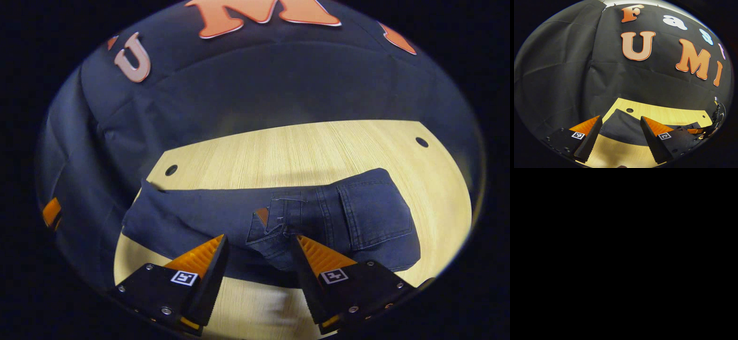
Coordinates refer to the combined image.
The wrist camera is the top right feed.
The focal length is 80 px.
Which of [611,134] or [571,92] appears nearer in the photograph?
[611,134]

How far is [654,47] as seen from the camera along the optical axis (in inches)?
17.12

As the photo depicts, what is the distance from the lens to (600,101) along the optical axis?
732 millimetres

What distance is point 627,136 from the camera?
284mm

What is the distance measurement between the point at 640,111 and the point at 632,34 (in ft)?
2.180

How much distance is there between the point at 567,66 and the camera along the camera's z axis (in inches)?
16.36

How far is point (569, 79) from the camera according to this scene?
1.488ft

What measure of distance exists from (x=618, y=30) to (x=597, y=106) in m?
0.864

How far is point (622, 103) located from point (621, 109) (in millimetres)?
76

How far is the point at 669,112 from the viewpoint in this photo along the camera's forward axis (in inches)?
20.27

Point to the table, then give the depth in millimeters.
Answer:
(671, 114), 490 millimeters

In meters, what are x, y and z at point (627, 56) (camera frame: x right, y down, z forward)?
(0.013, -0.234, 0.536)

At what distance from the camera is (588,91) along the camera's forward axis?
2.158ft

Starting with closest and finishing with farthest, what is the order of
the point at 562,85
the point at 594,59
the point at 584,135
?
1. the point at 584,135
2. the point at 562,85
3. the point at 594,59

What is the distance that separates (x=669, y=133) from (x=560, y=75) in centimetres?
62.8

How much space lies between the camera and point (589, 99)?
2.251 feet

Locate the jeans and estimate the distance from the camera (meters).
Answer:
(622, 128), 0.336 meters

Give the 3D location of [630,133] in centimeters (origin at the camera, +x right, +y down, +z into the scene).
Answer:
(2.6, 29.0, 30.6)

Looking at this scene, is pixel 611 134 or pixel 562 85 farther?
pixel 562 85
